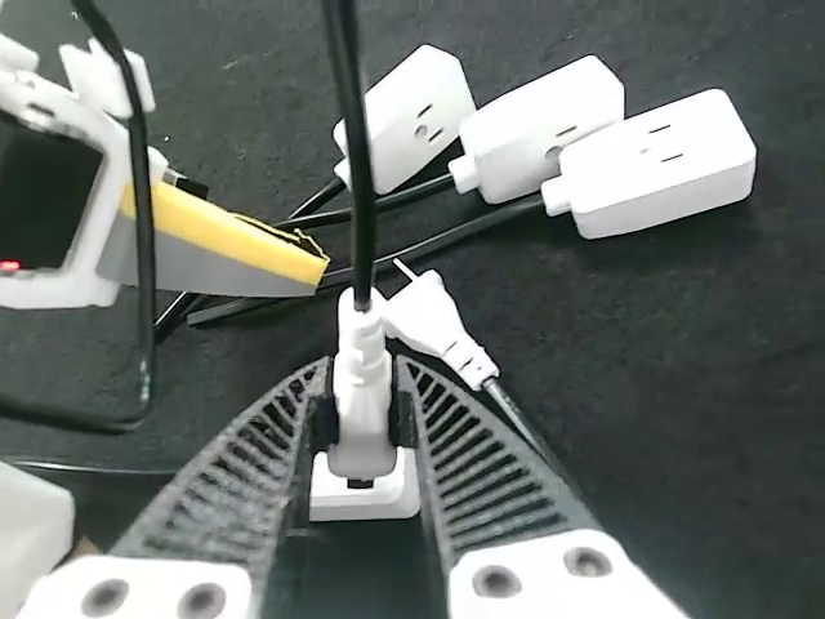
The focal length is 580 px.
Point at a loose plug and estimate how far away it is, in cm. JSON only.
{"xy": [431, 324], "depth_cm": 17.3}
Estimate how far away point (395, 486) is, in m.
0.144
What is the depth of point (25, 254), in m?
0.129
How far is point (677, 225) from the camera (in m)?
0.175
